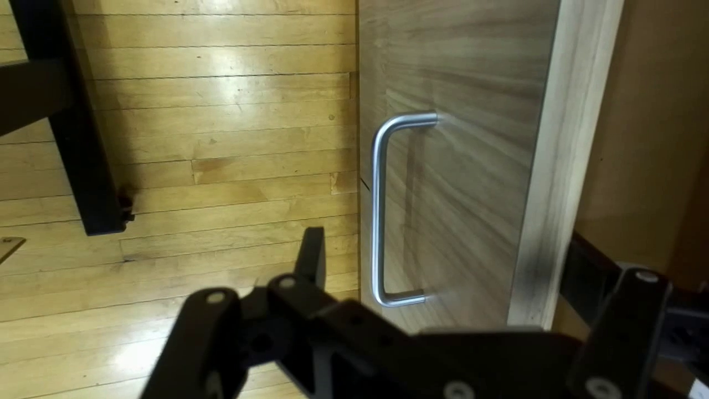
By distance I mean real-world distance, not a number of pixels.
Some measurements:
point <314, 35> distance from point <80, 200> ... 56.6 centimetres
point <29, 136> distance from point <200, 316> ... 92.5 centimetres
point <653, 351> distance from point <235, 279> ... 102.2 centimetres
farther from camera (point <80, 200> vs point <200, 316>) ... Point <80, 200>
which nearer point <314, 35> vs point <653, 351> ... Point <653, 351>
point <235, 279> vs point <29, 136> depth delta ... 23.1 centimetres
